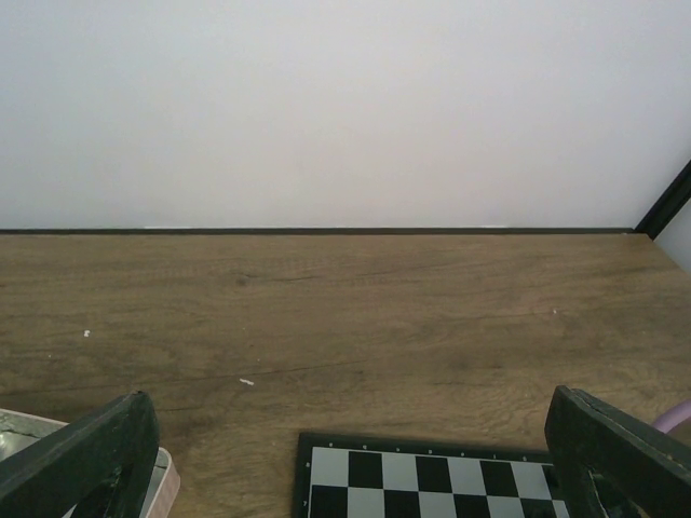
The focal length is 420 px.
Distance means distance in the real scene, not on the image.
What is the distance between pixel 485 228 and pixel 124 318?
57.8cm

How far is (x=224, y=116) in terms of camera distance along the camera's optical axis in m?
0.520

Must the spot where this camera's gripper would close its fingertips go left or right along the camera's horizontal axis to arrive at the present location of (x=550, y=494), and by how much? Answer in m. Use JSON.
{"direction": "right", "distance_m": 0.185}

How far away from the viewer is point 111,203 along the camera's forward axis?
0.573 meters

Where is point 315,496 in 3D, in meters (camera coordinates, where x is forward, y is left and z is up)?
(0.356, 0.029, -0.199)

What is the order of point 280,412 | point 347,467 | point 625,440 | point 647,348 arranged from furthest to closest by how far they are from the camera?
point 647,348
point 280,412
point 347,467
point 625,440

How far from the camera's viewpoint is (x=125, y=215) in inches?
23.26

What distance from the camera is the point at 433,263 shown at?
628 millimetres

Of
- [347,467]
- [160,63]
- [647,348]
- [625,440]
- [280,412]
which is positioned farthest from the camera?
[647,348]

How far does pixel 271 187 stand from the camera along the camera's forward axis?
0.606 metres

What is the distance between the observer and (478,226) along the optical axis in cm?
74.3

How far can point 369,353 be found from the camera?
493mm

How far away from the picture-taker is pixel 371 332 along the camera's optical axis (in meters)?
0.515

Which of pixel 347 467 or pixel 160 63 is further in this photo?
pixel 160 63

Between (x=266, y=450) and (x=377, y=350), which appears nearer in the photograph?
(x=266, y=450)

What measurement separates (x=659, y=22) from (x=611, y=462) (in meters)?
0.686

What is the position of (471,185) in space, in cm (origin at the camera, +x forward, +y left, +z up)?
(67.5, -19.4, 12.4)

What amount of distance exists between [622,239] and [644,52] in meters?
0.319

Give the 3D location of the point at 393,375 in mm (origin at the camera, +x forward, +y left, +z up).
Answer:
(476, -49, -126)

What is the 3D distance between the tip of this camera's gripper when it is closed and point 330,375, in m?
0.380

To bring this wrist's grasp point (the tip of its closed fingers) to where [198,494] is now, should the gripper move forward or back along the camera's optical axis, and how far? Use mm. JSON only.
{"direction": "forward", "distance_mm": 263}

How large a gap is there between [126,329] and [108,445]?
43.8cm

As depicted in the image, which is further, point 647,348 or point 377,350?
point 647,348

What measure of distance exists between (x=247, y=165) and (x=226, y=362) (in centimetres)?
26.8

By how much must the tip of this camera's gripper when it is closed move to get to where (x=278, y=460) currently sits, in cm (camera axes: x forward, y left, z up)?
(29.4, 6.7, -14.8)

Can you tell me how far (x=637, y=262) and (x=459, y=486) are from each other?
1.795 ft

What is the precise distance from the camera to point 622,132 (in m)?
0.660
